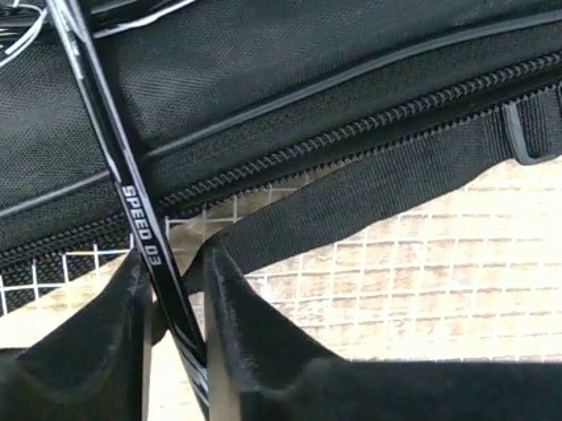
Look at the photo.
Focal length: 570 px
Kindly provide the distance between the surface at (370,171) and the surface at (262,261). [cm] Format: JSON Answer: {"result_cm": 4}
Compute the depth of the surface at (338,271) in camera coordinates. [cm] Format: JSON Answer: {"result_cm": 17}
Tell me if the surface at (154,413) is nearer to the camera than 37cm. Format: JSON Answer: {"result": true}
